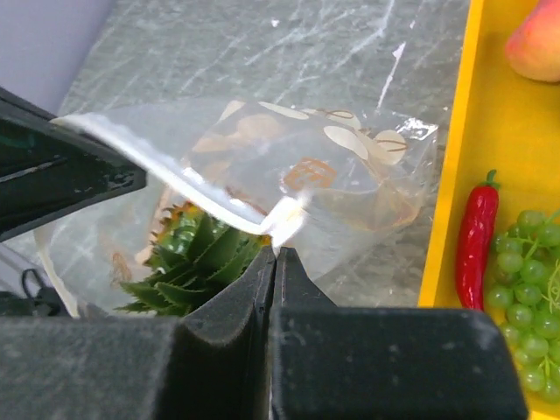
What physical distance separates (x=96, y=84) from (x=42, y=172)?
0.513m

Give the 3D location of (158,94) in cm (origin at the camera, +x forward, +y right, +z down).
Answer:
(55.0, -17.4, -16.5)

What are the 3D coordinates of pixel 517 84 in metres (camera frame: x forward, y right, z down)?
(0.365, 0.236, -0.125)

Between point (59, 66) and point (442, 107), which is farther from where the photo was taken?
point (59, 66)

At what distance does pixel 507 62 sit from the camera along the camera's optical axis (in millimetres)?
374

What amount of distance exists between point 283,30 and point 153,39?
22.0 centimetres

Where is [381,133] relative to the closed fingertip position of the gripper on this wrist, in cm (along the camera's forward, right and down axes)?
(25.7, 10.9, -10.1)

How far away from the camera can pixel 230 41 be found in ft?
1.727

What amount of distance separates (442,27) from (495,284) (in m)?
0.287

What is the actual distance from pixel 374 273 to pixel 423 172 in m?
0.112

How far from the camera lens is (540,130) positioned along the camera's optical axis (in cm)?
34.7

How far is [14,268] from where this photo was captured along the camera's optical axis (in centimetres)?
56.1

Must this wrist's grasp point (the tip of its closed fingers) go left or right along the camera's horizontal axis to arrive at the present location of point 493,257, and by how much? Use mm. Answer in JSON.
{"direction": "right", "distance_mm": 185}

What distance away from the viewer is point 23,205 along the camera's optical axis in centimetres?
16.7

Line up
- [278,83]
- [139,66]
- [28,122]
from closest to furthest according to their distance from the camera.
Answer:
[28,122]
[278,83]
[139,66]

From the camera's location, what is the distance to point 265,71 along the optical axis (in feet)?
1.607

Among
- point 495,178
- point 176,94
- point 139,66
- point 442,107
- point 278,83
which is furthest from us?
point 139,66

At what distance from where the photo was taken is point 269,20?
20.11 inches

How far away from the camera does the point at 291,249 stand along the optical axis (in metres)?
0.137

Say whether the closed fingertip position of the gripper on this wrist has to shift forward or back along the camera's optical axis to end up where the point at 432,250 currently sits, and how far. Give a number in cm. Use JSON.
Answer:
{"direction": "forward", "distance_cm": 15.0}

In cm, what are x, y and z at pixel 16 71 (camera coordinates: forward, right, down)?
(58.0, -39.7, -20.9)

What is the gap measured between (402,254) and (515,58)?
20.7cm

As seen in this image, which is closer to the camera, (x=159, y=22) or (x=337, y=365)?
(x=337, y=365)

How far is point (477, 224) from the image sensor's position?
321 mm

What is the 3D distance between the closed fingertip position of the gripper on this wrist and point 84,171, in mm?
98

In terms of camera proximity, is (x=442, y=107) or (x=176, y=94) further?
(x=176, y=94)

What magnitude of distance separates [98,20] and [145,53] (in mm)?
151
